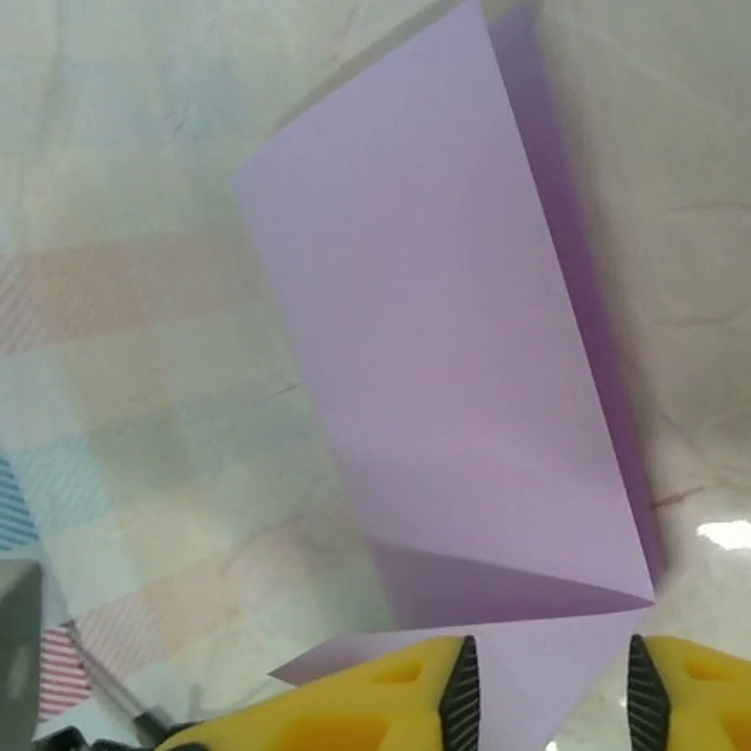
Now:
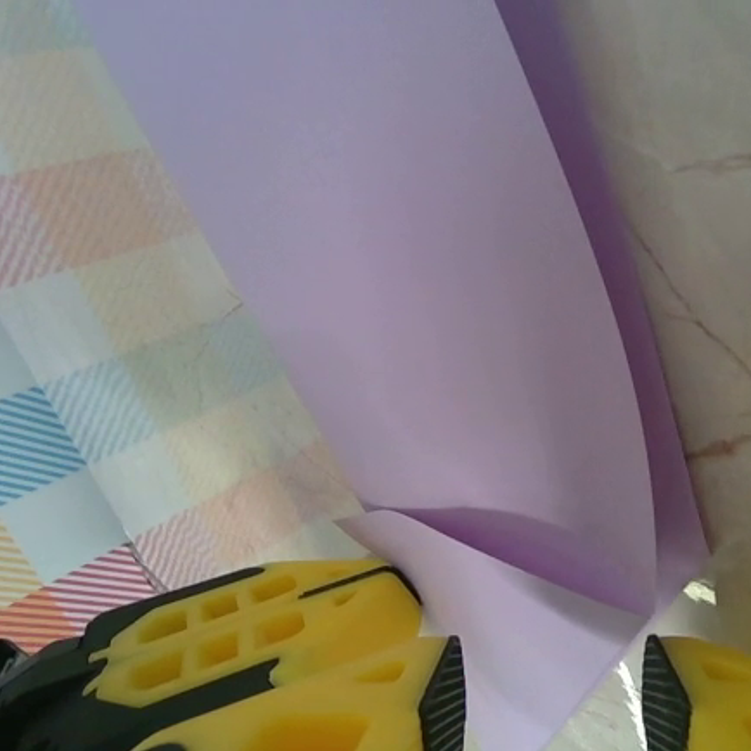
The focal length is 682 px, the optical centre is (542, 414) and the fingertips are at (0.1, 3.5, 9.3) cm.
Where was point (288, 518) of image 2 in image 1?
[290, 579]
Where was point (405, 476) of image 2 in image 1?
[426, 531]
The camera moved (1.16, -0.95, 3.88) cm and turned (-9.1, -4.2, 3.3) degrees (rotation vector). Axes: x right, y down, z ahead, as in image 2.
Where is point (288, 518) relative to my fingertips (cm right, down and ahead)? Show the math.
Same point in image 1: (290, 579)
Lens distortion: small
Corrected for the turn = (290, 579) rotated by (9.1, 4.2, -3.3) degrees = (358, 477)
Parallax in x = 358 - 288 = 70 px
Pixels from centre = 358 - 542 = -184 px
Depth = (focal length * move right - pixels from centre * move ahead) / parallax = (682 * 1.16 - (-184) * 3.88) / 70 = (791.12 - (-713.92)) / 70 = 1505.04 / 70 = 21.5 cm
Right of the camera = (x - centre x) * depth / focal length = (288 - 542) * 21.5 / 682 = -8.0 cm
Down from the camera = (y - centre y) * depth / focal length = (518 - 414) * 21.5 / 682 = 3.3 cm
Offset = (right, down, depth) - fingertips = (-8.0, 3.3, 21.5) - (0.1, 3.5, 9.3) = (-8.1, -0.2, 12.2) cm
Would the fingertips close on that exact spot? no
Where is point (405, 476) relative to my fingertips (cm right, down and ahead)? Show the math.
Same point in image 1: (426, 531)
Lens distortion: small
Corrected for the turn = (426, 531) rotated by (9.1, 4.2, -3.3) degrees = (482, 426)
Parallax in x = 482 - 405 = 77 px
Pixels from centre = 482 - 542 = -60 px
Depth = (focal length * move right - pixels from centre * move ahead) / parallax = (682 * 1.16 - (-60) * 3.88) / 77 = (791.12 - (-232.8)) / 77 = 1023.92 / 77 = 13.3 cm
Right of the camera = (x - centre x) * depth / focal length = (405 - 542) * 13.3 / 682 = -2.7 cm
Down from the camera = (y - centre y) * depth / focal length = (476 - 414) * 13.3 / 682 = 1.2 cm
Offset = (right, down, depth) - fingertips = (-2.7, 1.2, 13.3) - (0.1, 3.5, 9.3) = (-2.8, -2.3, 4.0) cm
Would the fingertips close on that exact spot? no
